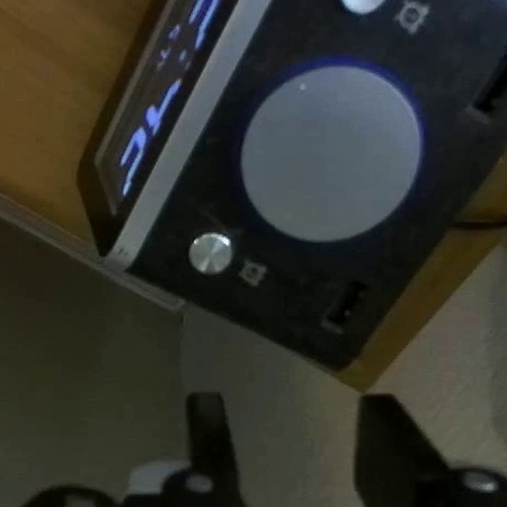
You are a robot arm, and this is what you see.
The z-distance from the camera to the large round grey button at (x=331, y=151) is 17.9 cm.
The breadth of the large round grey button at (x=331, y=151) is about 3.9 cm.
In this image, the depth of the alarm clock at (x=436, y=57) is roughly 17.1 cm.
